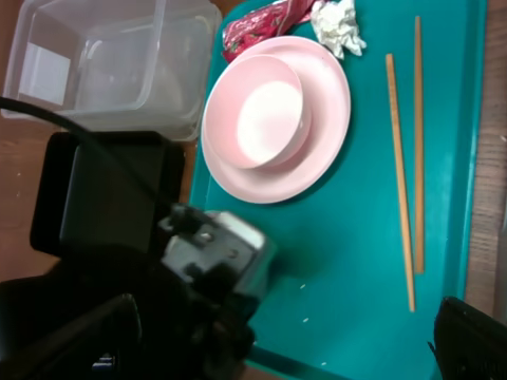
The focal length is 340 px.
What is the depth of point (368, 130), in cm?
33.8
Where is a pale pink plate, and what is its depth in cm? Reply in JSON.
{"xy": [265, 185], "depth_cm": 37.4}
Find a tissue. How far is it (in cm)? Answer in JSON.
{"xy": [338, 26], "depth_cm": 33.5}
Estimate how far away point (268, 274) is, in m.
0.368
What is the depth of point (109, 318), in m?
0.081
